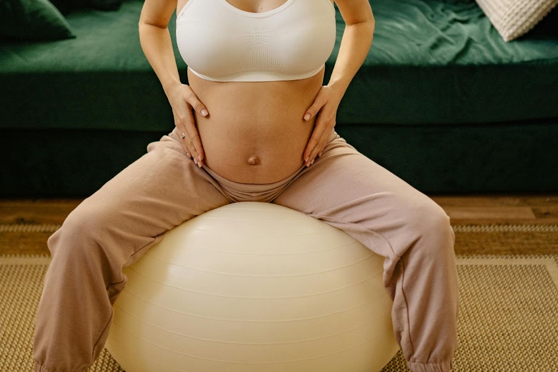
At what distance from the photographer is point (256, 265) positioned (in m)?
1.47

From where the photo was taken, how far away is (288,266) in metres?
1.48

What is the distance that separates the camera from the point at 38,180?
245 centimetres

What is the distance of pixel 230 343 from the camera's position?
144 centimetres

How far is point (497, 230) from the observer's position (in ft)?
7.78

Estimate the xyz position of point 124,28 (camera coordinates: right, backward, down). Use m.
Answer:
(-0.53, -2.54, -0.54)

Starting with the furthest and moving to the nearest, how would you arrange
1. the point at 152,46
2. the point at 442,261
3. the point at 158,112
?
the point at 158,112
the point at 152,46
the point at 442,261

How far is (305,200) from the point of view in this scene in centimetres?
163

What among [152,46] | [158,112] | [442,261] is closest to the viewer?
[442,261]

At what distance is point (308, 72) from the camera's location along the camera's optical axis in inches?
61.6

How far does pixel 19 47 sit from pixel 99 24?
321 mm

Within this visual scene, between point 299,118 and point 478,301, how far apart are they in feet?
2.69

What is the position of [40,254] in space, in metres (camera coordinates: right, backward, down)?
(-0.72, -2.23, 0.21)

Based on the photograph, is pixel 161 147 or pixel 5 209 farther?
pixel 5 209

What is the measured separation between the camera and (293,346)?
1.46 metres

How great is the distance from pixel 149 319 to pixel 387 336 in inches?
19.3

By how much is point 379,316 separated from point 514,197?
1.21 metres

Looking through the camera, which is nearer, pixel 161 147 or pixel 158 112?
pixel 161 147

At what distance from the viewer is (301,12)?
149 centimetres

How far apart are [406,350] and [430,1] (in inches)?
67.4

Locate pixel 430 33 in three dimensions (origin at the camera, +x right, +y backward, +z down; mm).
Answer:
(510, -2521, -513)

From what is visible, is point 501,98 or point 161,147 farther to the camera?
point 501,98

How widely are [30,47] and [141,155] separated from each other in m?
0.50
